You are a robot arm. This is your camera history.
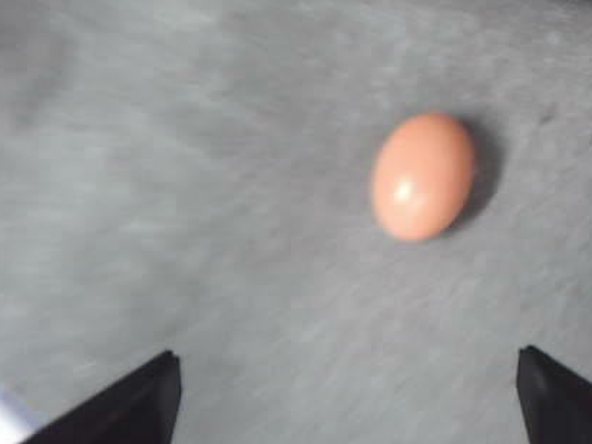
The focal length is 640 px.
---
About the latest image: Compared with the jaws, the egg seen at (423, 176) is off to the right.
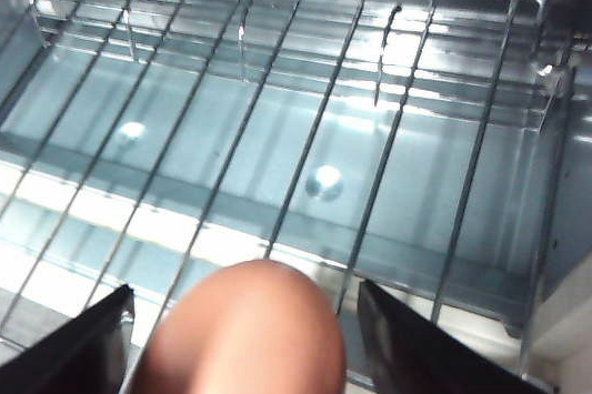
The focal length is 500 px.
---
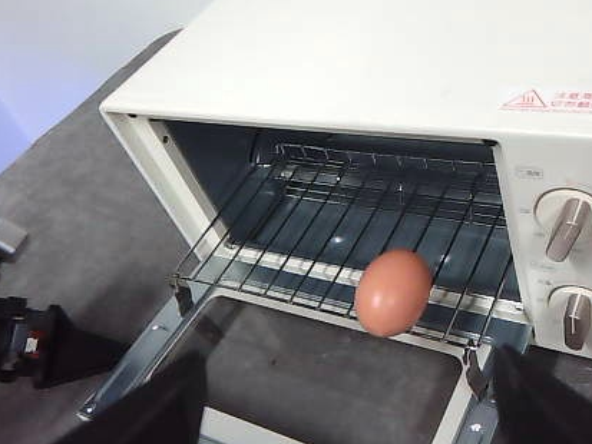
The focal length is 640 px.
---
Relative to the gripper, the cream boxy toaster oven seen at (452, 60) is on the right.
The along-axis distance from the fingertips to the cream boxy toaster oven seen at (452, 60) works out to 26.5 centimetres.
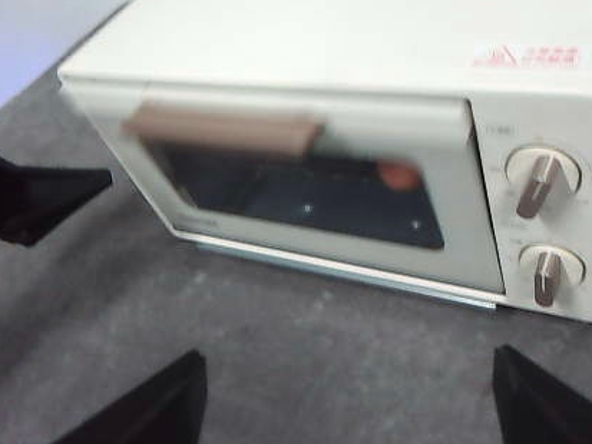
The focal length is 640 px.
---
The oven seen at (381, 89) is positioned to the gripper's right.
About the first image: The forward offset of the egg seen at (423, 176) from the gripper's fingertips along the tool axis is 16.1 centimetres.
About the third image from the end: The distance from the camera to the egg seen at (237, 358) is 9.4 centimetres.
